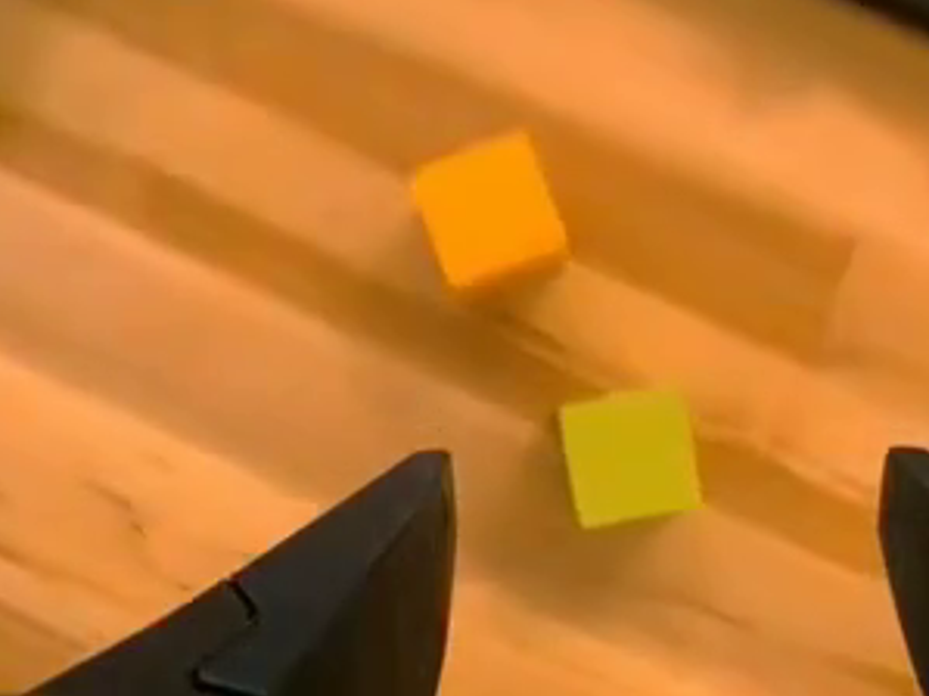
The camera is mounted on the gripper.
To pick up the yellow-green block, how wide is it across?
Options: 1.6 cm | 11.0 cm | 5.8 cm | 3.1 cm
3.1 cm
Estimate depth: the yellow-green block.
Options: 23.9 cm | 37.2 cm
23.9 cm
